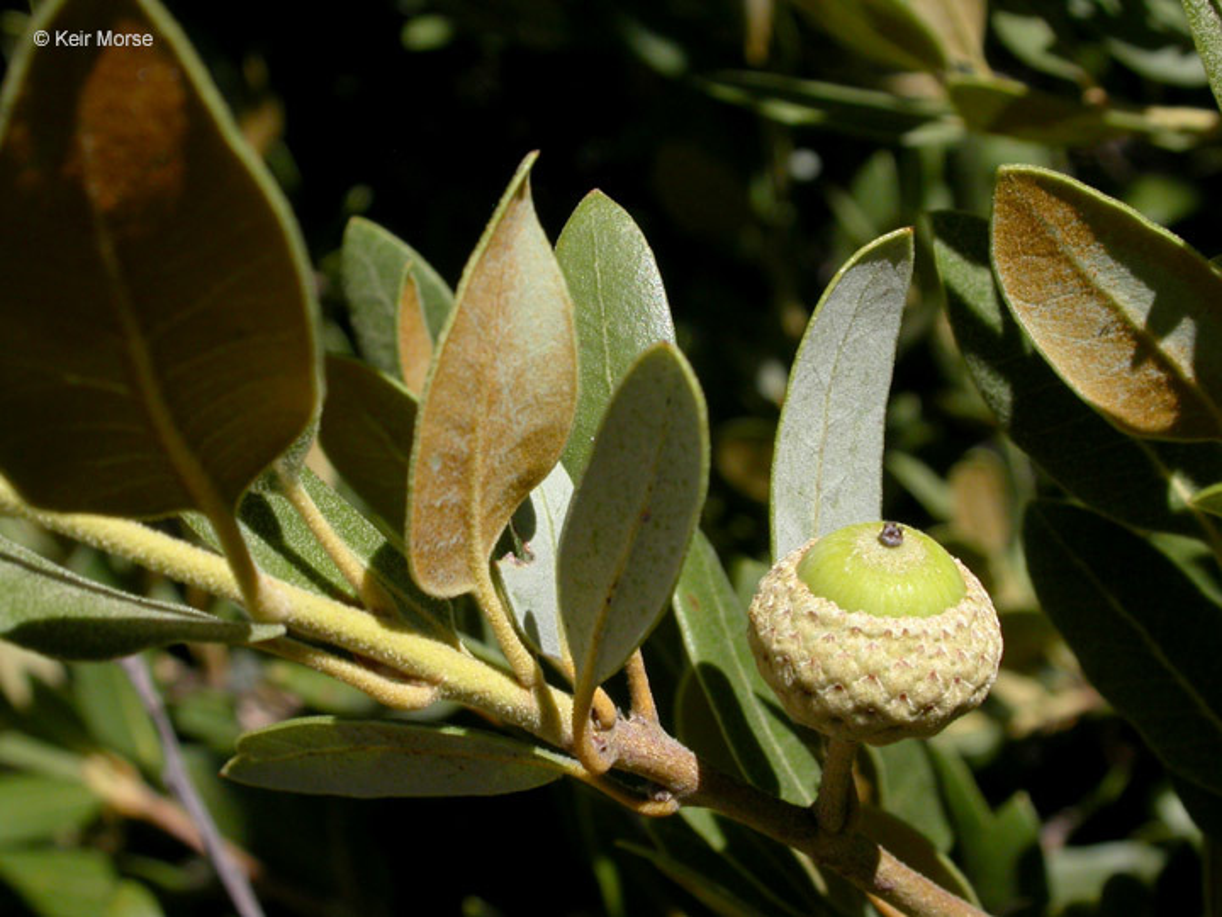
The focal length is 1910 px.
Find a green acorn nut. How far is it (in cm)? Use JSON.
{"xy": [876, 634], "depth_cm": 13.9}
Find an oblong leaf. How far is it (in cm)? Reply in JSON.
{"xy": [493, 399], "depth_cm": 13.1}
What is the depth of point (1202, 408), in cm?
15.2
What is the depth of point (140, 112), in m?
0.10
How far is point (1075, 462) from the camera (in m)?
0.17
